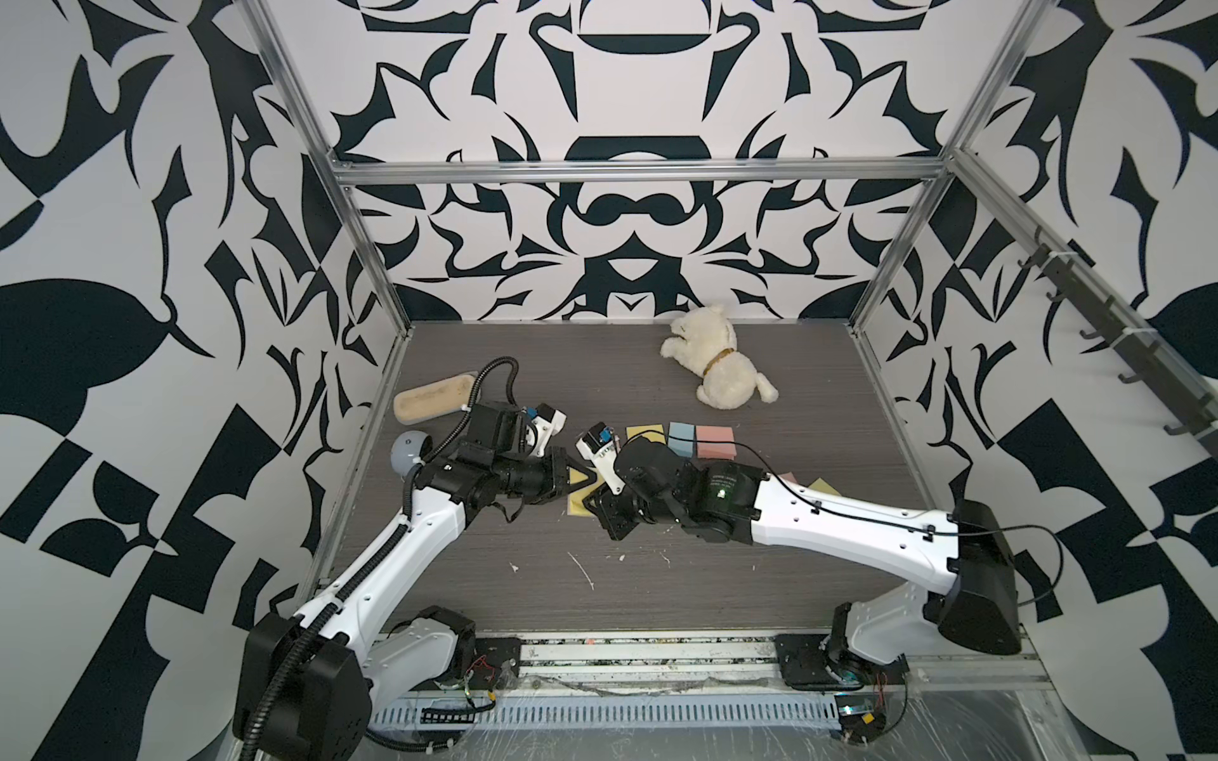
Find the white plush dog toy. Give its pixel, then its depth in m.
(704, 341), 1.054 m
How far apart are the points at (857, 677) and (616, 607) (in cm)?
36.2
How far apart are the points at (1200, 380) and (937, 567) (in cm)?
43.5
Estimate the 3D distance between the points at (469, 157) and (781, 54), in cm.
58.3
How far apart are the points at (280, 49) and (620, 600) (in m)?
1.064
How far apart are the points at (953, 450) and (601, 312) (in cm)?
82.2
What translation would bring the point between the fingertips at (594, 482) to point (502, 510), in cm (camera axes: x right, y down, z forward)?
-12.0, 1.0, -11.6
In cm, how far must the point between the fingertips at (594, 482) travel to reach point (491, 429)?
21.5
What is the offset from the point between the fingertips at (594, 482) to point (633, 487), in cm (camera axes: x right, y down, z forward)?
5.2, -4.3, -21.1
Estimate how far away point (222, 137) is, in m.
0.693
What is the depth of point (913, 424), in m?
1.085
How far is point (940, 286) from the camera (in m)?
0.970
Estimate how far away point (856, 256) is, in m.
1.124
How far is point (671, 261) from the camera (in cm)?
113.3
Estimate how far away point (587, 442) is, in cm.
65.0
